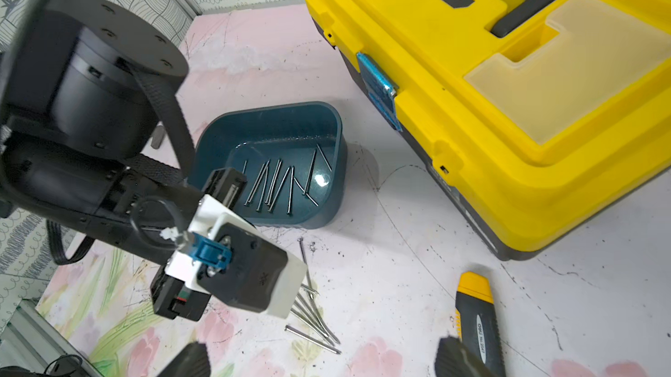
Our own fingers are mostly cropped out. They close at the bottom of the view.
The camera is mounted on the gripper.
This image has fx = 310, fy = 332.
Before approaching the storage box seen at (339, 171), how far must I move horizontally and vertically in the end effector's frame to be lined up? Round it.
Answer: right by 2 cm, down by 7 cm
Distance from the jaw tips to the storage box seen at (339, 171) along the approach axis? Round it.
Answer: approx. 29 cm
